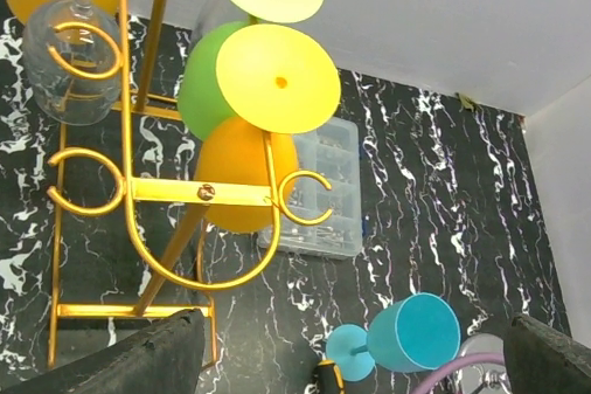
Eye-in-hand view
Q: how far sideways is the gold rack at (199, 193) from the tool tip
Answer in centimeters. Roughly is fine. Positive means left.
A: +8
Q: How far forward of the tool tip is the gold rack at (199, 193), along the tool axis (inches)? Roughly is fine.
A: 5
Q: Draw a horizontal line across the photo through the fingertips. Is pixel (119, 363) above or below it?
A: below
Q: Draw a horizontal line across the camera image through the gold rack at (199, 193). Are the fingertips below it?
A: yes
